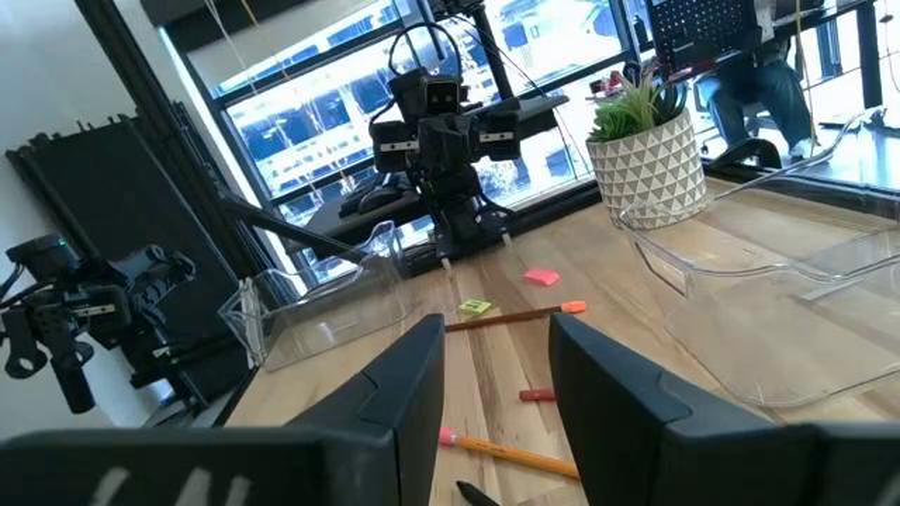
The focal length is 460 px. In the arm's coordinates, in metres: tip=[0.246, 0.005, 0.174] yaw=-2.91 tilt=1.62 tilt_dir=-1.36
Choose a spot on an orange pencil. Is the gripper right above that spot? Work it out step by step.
Orange pencil: at (542, 463)
Going straight down, the gripper lands: below the image
Offset right in the image ≈ -0.023 m
Offset up in the image ≈ 0.160 m
Image right, in the arm's axes = (cos(yaw), sin(yaw)) = (cos(-2.91), sin(-2.91)) = (-0.973, -0.230)
Image up, in the arm's axes = (-sin(yaw), cos(yaw)) = (0.230, -0.973)
Move = offset right · image right + offset up · image up = -0.023 · (-0.973, -0.230) + 0.160 · (0.230, -0.973) = (0.059, -0.150) m
Target = tip + move = (0.246, 0.005) + (0.059, -0.150) = (0.305, -0.145) m
Distance to move = √(0.059² + (-0.150)²) = 0.161 m
Lined up (within 0.02 m)? 0.161 ≥ 0.02, so no
